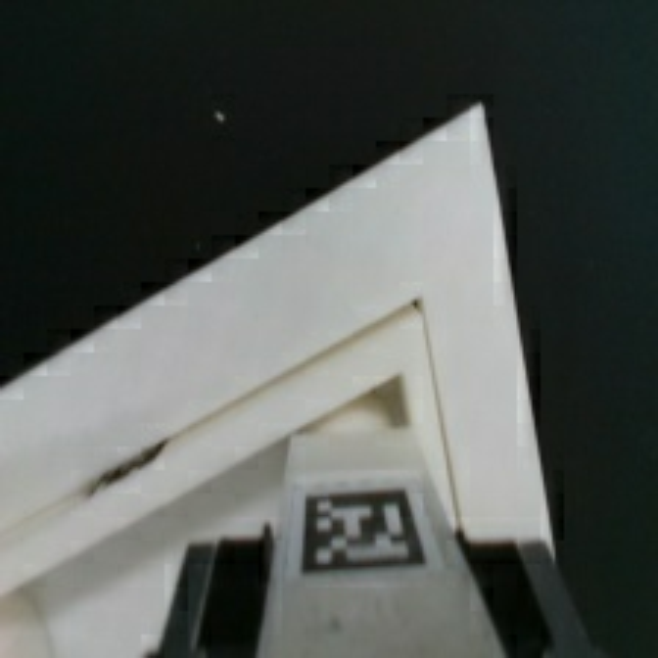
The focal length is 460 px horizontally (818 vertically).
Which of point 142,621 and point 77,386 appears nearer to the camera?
point 77,386

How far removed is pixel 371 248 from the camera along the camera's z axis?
0.112 metres

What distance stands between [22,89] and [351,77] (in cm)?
10.1

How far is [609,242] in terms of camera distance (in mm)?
137

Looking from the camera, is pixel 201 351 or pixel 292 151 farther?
pixel 292 151

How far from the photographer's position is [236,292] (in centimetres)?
11.5

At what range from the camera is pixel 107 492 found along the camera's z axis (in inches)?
4.79

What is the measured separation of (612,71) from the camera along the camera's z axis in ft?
0.433

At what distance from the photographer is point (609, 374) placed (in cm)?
14.0

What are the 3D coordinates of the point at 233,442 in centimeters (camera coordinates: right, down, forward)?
(-2.6, 1.7, 11.8)

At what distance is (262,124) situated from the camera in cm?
13.9

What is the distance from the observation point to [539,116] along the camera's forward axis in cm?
13.4

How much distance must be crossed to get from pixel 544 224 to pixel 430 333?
0.049 m

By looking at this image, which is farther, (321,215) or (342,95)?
(342,95)

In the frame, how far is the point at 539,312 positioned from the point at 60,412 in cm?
13.5

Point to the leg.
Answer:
[365,536]

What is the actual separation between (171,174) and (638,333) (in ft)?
0.469

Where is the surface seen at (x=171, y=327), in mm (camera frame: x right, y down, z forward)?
(-41, 1, 116)
